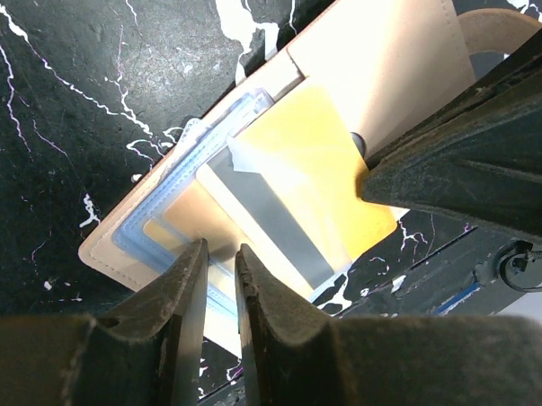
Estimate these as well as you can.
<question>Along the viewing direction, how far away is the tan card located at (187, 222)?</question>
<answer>142 millimetres.</answer>
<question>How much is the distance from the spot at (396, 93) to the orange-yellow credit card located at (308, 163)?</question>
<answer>45 millimetres.</answer>
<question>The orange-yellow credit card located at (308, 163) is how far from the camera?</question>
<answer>152 millimetres.</answer>
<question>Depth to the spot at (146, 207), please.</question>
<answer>133 millimetres.</answer>
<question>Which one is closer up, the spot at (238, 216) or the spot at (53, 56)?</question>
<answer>The spot at (53, 56).</answer>
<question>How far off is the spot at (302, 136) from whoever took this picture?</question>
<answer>146 millimetres.</answer>
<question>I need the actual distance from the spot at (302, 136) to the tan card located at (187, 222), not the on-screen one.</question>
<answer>53 millimetres.</answer>
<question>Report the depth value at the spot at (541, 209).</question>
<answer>141 millimetres.</answer>
